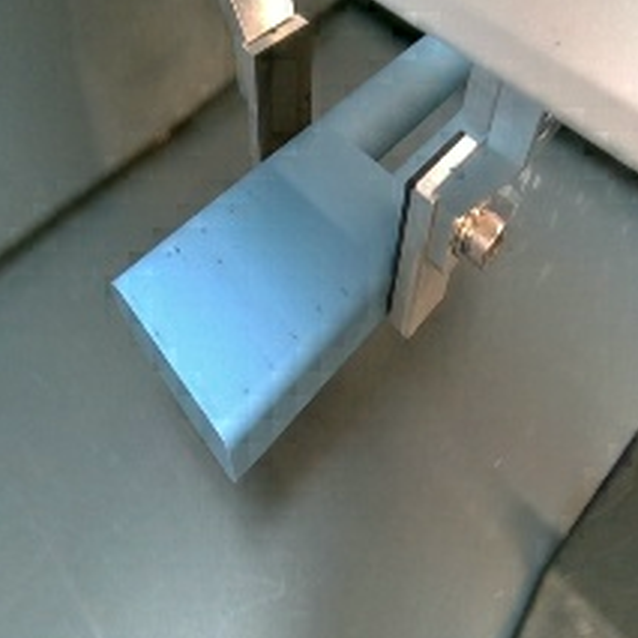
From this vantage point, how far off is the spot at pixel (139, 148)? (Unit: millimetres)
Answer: 216 millimetres
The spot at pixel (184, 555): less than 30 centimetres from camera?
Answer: Yes
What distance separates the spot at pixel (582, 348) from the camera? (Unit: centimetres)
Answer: 18.5 centimetres
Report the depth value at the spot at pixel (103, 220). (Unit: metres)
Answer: 0.206 metres
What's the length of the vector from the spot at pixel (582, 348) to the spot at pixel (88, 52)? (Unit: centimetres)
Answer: 22.6 centimetres
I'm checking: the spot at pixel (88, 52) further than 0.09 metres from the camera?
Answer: Yes
